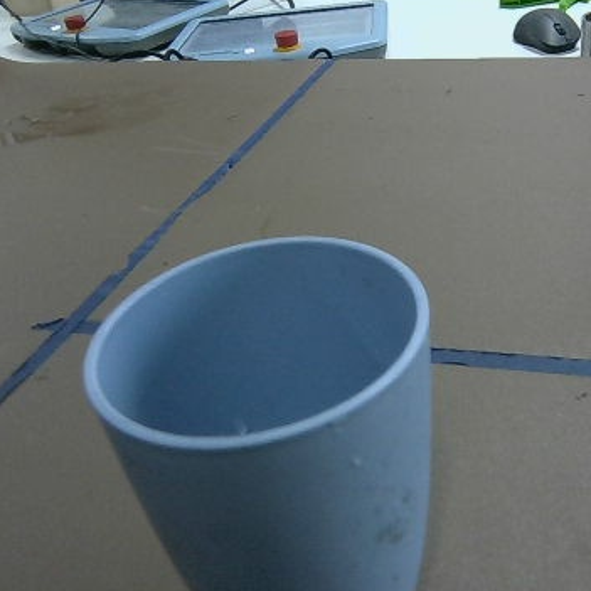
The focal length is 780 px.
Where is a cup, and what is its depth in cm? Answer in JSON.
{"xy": [258, 381], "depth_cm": 22.7}
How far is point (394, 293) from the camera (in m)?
0.20
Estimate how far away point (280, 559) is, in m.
0.17
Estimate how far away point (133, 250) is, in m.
0.43
